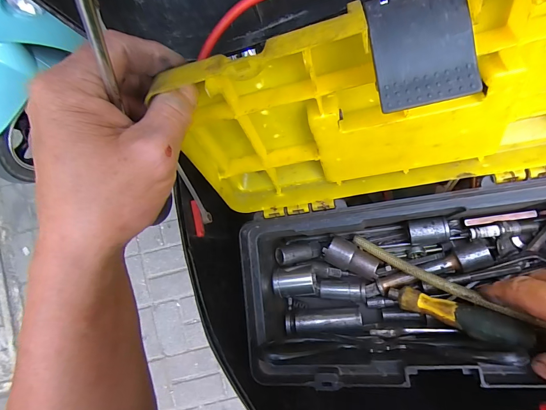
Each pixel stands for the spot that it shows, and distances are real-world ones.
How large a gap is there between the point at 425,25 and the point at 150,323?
1.26m

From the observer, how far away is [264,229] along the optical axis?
0.30 meters

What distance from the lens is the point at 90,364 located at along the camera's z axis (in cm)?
17.5

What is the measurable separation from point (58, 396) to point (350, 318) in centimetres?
23.8

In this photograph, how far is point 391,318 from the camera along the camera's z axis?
12.16 inches

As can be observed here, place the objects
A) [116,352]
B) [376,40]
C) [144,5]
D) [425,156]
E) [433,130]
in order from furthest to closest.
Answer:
1. [144,5]
2. [425,156]
3. [433,130]
4. [116,352]
5. [376,40]

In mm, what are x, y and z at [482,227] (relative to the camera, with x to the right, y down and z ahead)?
(197, 21, 290)

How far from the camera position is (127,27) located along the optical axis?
26.2cm

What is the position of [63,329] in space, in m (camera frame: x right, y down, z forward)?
(-0.110, 0.065, 0.165)

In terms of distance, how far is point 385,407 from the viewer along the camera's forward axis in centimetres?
29.7

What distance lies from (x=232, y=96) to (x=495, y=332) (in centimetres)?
26.6

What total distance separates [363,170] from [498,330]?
0.16 metres

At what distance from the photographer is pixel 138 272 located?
118.4 centimetres

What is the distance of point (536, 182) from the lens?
231 millimetres

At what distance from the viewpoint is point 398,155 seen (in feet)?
0.78

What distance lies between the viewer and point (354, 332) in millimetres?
305

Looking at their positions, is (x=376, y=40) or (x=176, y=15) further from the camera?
(x=176, y=15)

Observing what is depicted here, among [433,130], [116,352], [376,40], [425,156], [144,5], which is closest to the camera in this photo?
[376,40]

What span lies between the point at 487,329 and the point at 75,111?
1.034 feet

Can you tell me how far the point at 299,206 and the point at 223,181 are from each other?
70 millimetres

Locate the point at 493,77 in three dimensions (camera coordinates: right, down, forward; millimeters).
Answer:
(130, -75, 182)

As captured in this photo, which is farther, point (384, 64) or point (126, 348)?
point (126, 348)
